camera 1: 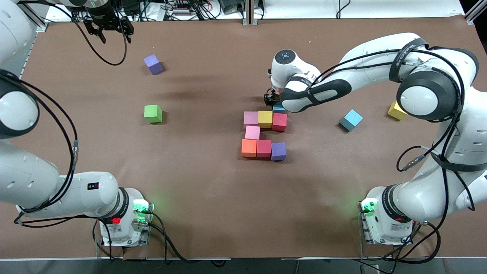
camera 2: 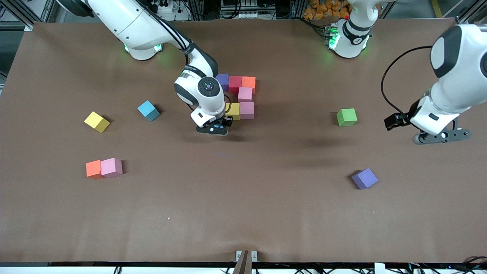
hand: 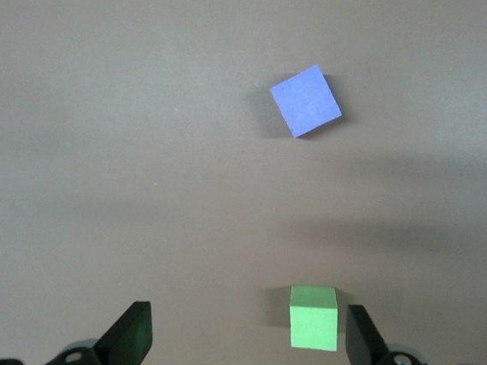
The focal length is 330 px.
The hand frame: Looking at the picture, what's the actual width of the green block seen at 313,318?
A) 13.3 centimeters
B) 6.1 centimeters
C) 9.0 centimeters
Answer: B)
